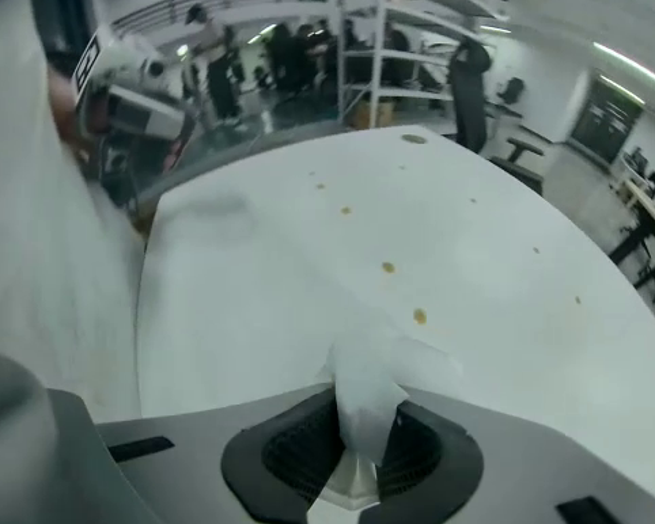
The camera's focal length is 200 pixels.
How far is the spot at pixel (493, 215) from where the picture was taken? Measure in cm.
The camera is 21.4cm from the spot at pixel (493, 215).
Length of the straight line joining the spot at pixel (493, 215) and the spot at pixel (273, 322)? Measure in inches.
It comes to 11.3in.
